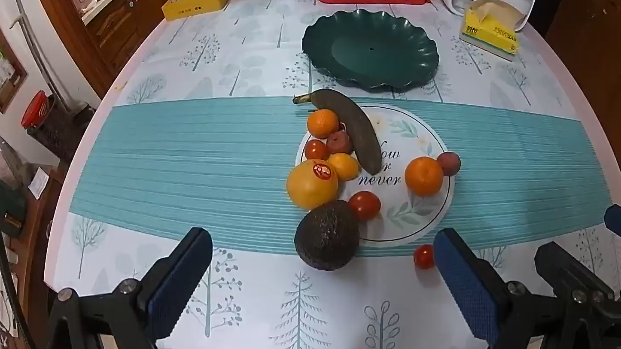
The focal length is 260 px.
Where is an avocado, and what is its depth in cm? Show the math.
Position in the image: (327, 235)
Edge pixels: (296, 252), (358, 224)
Apparent size = √((358 − 296)² + (252 − 224)²) = 68 px
Real size ≈ 6.3 cm
Depth = focal length × real size ÷ apparent size = 260 × 6.3 ÷ 68 = 24.1 cm
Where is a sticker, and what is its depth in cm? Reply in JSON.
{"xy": [322, 171], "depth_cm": 26.3}
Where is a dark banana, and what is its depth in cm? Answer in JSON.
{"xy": [351, 126], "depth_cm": 31.9}
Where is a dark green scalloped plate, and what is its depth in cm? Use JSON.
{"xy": [424, 53], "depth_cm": 42.2}
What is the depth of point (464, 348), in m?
0.195
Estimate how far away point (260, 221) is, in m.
0.286
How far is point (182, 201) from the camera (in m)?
0.299
